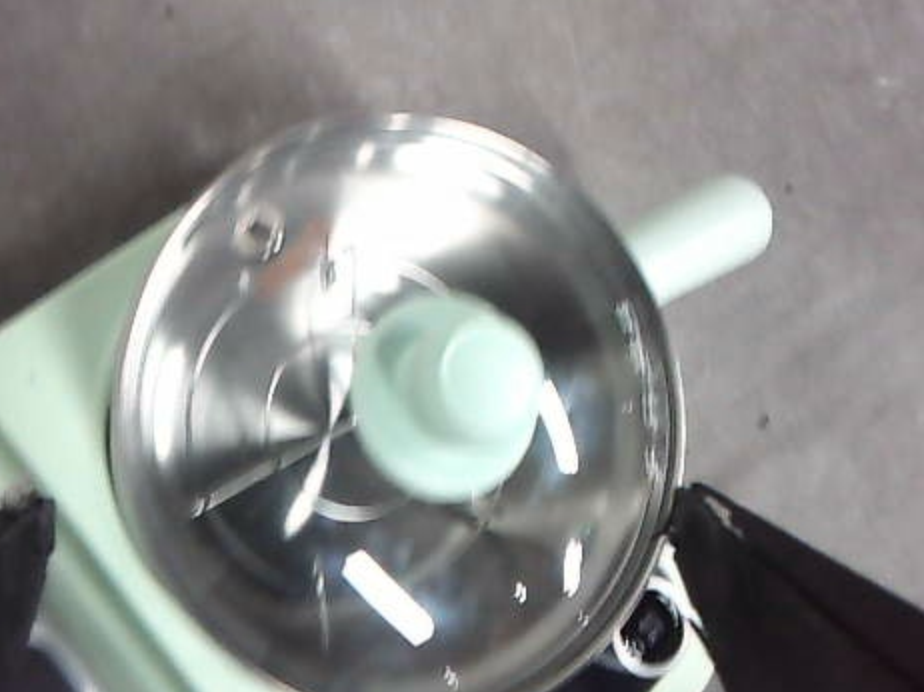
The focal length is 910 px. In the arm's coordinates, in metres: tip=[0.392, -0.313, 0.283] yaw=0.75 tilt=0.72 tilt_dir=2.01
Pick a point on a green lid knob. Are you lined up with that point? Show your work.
Green lid knob: pixel (445, 389)
Where the gripper would land if lowered vertically: (251, 560)
Offset right in the image ≈ 0.034 m
Offset up in the image ≈ 0.033 m
Image right, in the arm's axes = (cos(yaw), sin(yaw)) = (cos(0.75), sin(0.75)) = (0.732, 0.682)
Image up, in the arm's axes = (-sin(yaw), cos(yaw)) = (-0.682, 0.732)
Move = offset right * image right + offset up * image up = 0.034 * (0.732, 0.682) + 0.033 * (-0.682, 0.732) = (0.002, 0.047) m
Goal = tip + move = (0.392, -0.313) + (0.002, 0.047) = (0.394, -0.266) m
Length of the move = sqrt(0.002^2 + 0.047^2) = 0.047 m
Lined up (within 0.02 m)? 0.047 >= 0.02, so no
